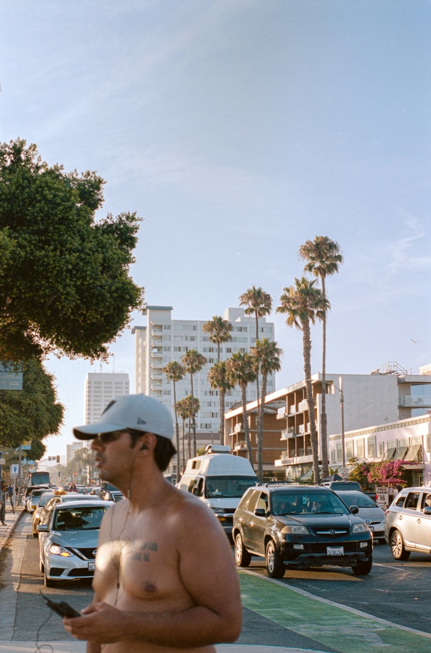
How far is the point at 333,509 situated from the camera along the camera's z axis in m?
15.6

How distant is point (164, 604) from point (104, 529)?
0.45m

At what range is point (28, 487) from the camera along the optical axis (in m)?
61.2

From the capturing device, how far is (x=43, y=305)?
62.8ft

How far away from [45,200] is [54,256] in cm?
144

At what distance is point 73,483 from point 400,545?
137ft

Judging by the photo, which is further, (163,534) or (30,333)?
(30,333)

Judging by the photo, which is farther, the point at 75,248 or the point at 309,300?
the point at 309,300

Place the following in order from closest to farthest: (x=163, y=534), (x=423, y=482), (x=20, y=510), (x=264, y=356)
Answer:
(x=163, y=534) < (x=423, y=482) < (x=20, y=510) < (x=264, y=356)

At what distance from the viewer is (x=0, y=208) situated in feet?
59.8

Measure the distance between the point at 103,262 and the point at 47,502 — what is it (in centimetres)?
1150

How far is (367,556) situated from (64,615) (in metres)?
13.2

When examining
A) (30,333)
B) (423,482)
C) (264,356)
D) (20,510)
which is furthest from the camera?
(264,356)

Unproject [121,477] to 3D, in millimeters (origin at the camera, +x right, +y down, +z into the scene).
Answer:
(-320, 516, 2682)

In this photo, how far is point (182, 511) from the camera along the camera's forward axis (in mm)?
2520

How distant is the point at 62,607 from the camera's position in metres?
2.47

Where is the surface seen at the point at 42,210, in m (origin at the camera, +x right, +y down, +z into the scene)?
(-4.05, -2.73, 18.44)

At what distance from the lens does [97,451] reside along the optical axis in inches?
108

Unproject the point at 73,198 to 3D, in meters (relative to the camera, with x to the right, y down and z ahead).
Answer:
(-3.42, -3.09, 18.89)

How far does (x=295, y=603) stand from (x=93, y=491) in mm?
43282

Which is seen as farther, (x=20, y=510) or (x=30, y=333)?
(x=20, y=510)

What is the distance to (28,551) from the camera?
22609 millimetres

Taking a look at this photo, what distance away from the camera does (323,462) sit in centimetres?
5409
